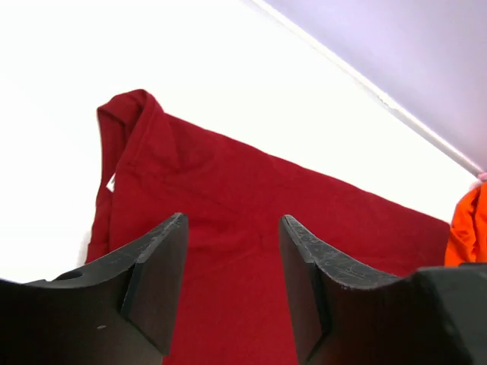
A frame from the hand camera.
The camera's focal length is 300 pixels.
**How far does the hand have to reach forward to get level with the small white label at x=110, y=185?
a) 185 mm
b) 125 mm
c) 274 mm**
b

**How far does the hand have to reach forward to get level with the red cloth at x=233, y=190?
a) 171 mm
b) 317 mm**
a

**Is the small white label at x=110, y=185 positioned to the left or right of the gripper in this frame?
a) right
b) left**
b

